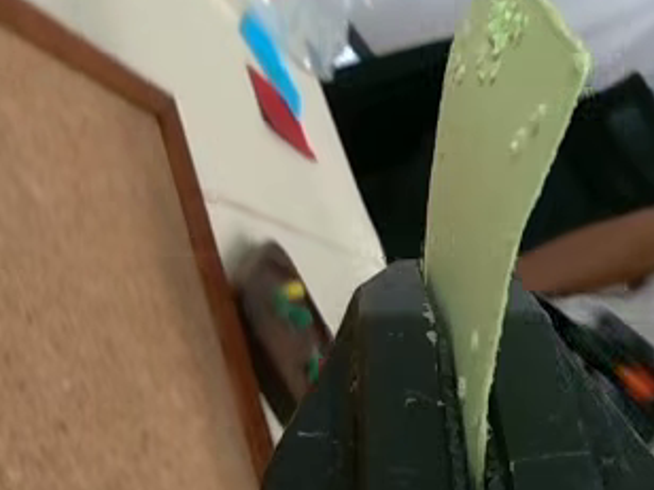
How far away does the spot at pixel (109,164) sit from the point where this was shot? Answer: approximately 32.3 centimetres
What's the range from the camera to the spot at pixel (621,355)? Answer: approximately 30.9 centimetres
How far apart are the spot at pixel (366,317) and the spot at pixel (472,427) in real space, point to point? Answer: approximately 1.5 centimetres
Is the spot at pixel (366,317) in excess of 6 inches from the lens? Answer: no
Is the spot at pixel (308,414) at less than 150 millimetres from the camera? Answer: yes
